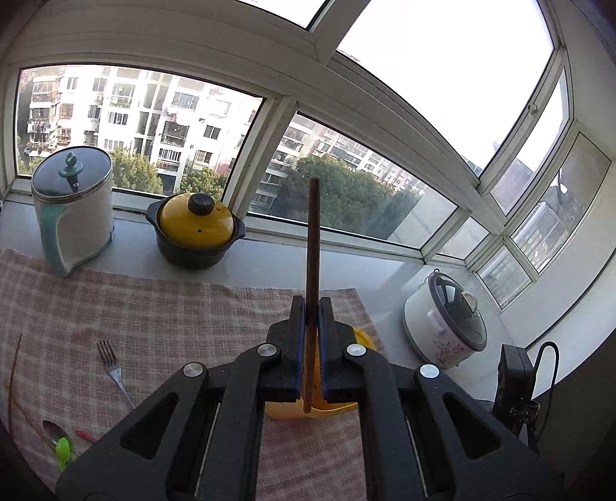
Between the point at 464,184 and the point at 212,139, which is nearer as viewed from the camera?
the point at 212,139

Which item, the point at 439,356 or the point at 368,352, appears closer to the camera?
the point at 368,352

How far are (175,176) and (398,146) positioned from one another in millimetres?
520

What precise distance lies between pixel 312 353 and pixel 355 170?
0.573 m

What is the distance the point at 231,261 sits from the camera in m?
0.492

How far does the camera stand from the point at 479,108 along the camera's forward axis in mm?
555

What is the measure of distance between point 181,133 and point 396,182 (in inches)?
23.94

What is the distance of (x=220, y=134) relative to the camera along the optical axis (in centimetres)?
42.8

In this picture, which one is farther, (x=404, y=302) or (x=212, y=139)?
(x=404, y=302)

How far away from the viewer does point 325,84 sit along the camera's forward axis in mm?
354

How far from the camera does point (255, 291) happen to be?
1.508 ft

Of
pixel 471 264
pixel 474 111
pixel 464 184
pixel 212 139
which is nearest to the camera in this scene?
pixel 212 139

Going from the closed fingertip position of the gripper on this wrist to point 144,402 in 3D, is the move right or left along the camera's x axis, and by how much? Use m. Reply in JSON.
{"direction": "left", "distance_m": 0.049}

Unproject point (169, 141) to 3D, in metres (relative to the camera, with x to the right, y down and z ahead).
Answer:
(-0.287, -0.209, 0.395)

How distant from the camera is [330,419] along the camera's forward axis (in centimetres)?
32.5

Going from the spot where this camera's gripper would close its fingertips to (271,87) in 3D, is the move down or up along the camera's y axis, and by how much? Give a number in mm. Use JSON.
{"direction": "up", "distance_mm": 302}

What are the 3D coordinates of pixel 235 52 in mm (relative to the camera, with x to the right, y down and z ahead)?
(-116, -300, 270)

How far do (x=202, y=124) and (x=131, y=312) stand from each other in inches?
14.66

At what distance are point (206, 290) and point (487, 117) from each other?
3.363ft

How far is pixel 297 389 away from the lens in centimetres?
6.7

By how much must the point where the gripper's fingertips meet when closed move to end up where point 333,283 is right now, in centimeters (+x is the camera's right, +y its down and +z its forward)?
(6.5, 7.1, 47.8)

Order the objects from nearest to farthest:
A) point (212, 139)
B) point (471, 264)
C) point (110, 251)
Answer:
point (110, 251) < point (212, 139) < point (471, 264)

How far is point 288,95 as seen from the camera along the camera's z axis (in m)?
0.361

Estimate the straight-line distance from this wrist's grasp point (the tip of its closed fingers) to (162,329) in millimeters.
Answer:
307

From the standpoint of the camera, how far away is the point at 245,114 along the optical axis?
1.358 ft

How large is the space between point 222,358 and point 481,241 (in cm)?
170.0

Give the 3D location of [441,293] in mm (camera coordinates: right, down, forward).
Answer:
(367, 140, 577)
